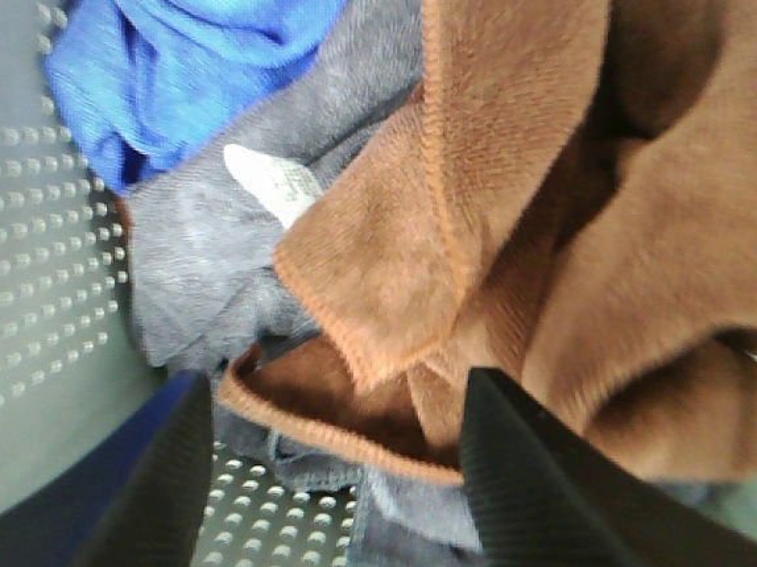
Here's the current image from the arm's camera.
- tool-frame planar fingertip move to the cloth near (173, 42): 51 mm to the left, 58 mm up
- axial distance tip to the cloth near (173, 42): 124 mm
